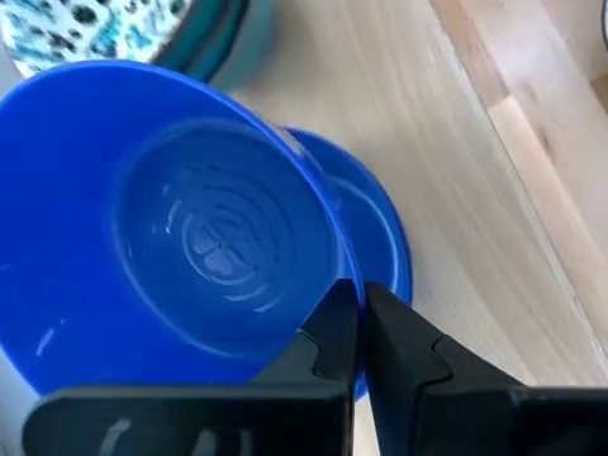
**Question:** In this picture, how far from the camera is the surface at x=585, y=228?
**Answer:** 27.1 centimeters

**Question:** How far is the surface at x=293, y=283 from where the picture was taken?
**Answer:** 14.4 centimeters

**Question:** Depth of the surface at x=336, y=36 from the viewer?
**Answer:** 19.8 centimeters

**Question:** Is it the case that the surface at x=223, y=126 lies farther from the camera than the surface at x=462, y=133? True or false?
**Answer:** false

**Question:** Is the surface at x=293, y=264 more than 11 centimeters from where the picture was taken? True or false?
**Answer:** true

